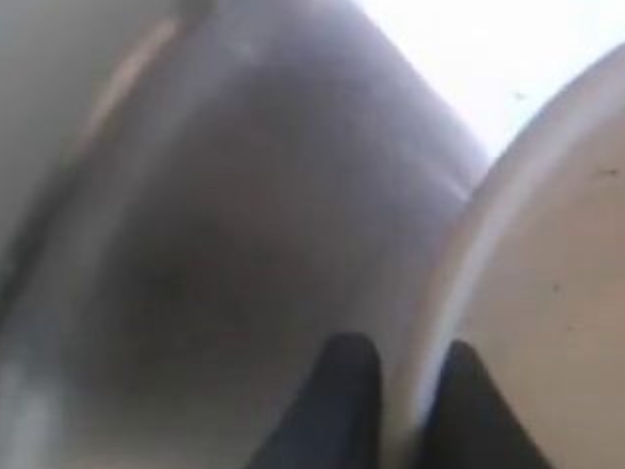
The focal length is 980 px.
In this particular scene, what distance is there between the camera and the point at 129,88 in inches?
5.89

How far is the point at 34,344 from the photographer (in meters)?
0.14

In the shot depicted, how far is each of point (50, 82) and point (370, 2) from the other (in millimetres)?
52

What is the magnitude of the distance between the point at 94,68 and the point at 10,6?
1.4cm

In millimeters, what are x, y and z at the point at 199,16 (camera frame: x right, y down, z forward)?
(-17, -34, 152)

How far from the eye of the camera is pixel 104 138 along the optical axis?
0.15 metres

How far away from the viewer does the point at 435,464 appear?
0.10 metres

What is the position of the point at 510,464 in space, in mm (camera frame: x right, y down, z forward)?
(18, 21, 89)

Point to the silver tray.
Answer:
(250, 187)

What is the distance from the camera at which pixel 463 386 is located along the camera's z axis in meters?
0.10

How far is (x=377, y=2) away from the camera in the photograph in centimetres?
16.2

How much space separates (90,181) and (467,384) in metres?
0.07

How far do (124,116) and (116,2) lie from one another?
1.7cm

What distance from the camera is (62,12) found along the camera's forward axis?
0.15m

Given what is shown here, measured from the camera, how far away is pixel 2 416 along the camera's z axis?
145 mm
